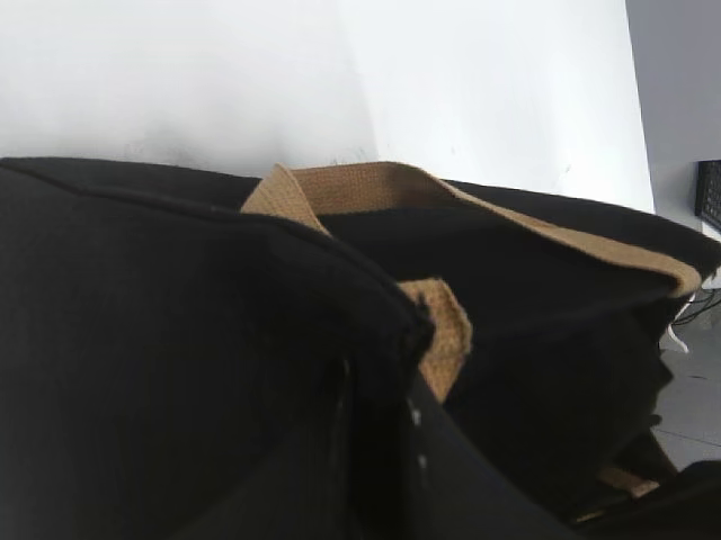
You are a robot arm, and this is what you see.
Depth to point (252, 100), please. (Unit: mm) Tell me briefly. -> The distance from the camera to point (252, 100) is 288 mm.
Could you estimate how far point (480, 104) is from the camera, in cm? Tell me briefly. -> In this image, the depth of point (480, 104) is roughly 39.6 cm.
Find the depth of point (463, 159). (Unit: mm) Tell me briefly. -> The distance from the camera to point (463, 159) is 388 mm.
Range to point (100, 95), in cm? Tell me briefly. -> In this image, the depth of point (100, 95) is roughly 24.4 cm.
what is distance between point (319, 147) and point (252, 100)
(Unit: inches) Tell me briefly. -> The Euclidean distance from point (319, 147) to point (252, 100) measures 1.8 in.
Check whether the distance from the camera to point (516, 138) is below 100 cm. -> yep
